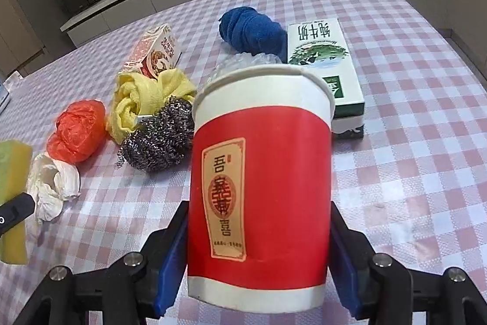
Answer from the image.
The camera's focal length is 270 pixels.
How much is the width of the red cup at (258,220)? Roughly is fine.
5 cm
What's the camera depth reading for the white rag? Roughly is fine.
25 cm
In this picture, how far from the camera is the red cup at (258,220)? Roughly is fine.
8 cm
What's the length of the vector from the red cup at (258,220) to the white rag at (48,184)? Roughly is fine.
31 cm
